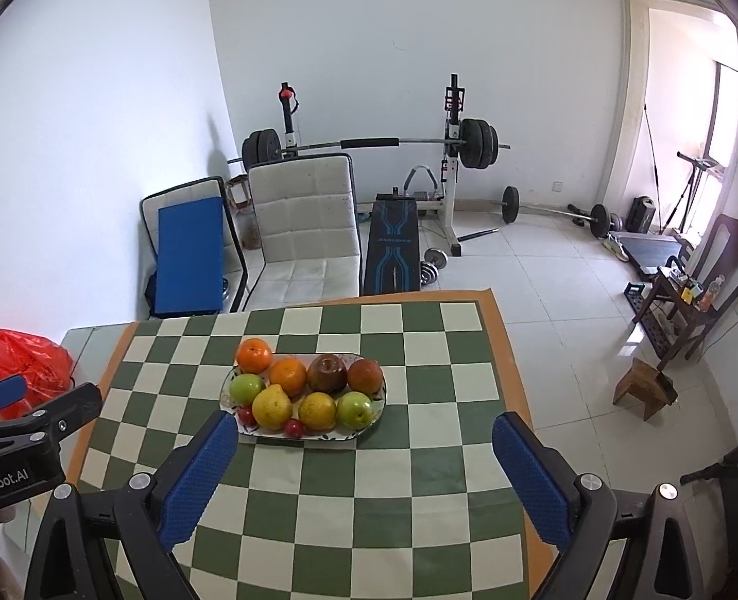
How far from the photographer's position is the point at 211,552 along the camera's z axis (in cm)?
30.7

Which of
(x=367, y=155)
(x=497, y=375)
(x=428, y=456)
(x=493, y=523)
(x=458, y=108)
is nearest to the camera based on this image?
(x=493, y=523)

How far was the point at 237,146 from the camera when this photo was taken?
2013 millimetres

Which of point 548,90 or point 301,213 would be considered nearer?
point 301,213

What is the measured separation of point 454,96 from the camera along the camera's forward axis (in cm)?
154.8

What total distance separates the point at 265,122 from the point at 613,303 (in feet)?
8.668

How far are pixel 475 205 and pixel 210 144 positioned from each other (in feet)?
6.551

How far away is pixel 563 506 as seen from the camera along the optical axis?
58 mm

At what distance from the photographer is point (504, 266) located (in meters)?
1.900

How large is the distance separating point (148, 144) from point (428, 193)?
6.044ft

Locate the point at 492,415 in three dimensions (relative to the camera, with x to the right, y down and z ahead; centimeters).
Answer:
(20.0, 18.3, 46.0)

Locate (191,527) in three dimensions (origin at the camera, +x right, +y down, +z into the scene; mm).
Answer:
(-51, 64, 63)

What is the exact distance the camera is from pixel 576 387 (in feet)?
4.053

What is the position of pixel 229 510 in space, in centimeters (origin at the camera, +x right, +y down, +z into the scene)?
(-20.8, 30.9, 36.1)

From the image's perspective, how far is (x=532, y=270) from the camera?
6.092 ft

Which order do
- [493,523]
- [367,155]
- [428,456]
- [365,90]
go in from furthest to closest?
[367,155]
[365,90]
[428,456]
[493,523]

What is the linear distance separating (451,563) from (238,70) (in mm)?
2524

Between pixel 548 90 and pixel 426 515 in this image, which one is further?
pixel 548 90

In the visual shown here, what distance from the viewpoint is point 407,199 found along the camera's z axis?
2.073 metres

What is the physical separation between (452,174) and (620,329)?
4.729 feet

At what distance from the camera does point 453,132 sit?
1710mm

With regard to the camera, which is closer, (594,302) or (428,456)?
(428,456)

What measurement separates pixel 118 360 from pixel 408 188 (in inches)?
82.31
